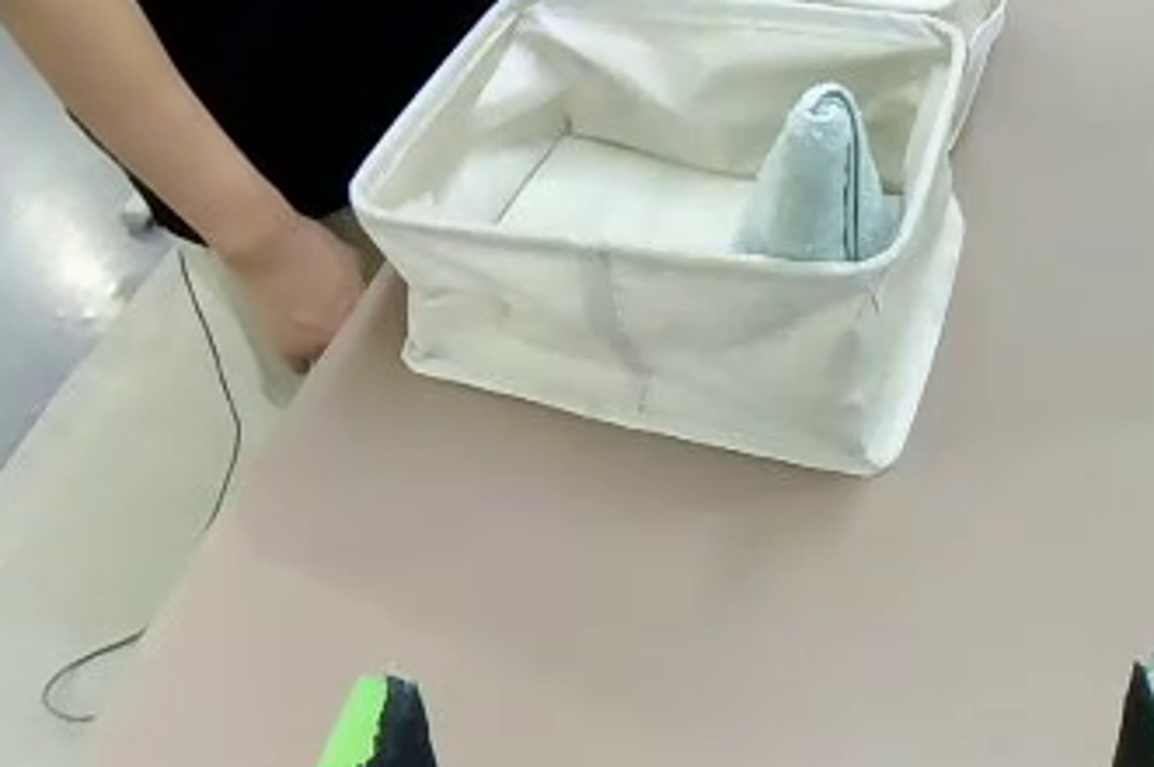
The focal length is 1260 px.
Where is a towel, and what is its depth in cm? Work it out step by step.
Location: (814, 207)
Edge pixels: (808, 258), (857, 109)
Span in the image = sqrt((857 - 808)**2 + (258 - 109)**2) = 157 px
True span ~ 6.8 cm
Depth = focal length * true span / span in the image = 1260 * 6.8 / 157 = 54.6 cm
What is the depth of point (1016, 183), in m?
0.77
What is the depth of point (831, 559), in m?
0.60
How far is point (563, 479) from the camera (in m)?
0.63
